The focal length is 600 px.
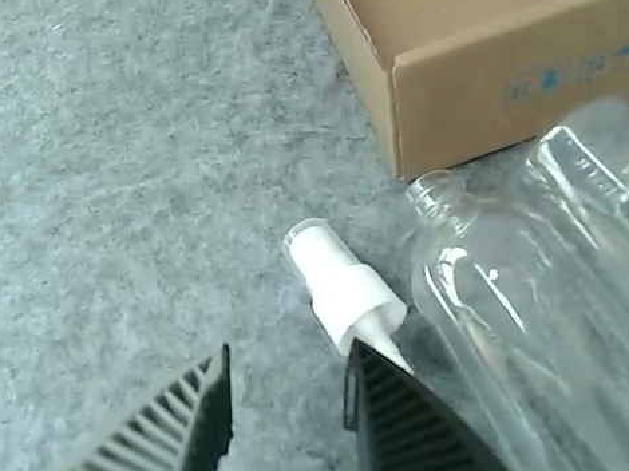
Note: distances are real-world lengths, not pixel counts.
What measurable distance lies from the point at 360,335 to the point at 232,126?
119 mm

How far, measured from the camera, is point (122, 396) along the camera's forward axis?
19.9 cm

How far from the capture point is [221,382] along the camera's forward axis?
118 mm

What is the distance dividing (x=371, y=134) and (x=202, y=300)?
3.43 inches

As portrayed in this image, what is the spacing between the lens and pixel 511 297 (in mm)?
173

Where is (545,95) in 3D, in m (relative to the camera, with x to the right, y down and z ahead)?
(0.069, -0.041, 0.185)

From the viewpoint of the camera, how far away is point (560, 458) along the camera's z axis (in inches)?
6.05

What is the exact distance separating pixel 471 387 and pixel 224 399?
0.270ft

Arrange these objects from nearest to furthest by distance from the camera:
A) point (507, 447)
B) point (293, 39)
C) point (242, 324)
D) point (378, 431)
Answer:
1. point (378, 431)
2. point (507, 447)
3. point (242, 324)
4. point (293, 39)

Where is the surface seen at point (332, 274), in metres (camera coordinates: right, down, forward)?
(0.005, 0.012, 0.175)

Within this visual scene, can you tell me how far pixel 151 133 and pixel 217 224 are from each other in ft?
0.20

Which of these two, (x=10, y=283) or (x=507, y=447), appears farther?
(x=10, y=283)

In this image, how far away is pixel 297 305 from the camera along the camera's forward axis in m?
0.20

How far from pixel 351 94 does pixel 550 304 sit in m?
0.12

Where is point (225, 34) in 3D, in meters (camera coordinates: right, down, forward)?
(-0.040, -0.091, 0.278)

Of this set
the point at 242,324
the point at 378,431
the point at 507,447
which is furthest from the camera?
the point at 242,324

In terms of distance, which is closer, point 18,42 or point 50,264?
point 50,264

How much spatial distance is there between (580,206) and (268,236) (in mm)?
101

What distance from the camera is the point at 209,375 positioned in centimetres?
11.6

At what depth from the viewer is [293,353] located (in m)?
0.19

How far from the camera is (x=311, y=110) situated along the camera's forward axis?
0.792 feet

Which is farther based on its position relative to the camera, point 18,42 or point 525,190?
point 18,42

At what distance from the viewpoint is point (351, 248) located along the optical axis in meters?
0.20
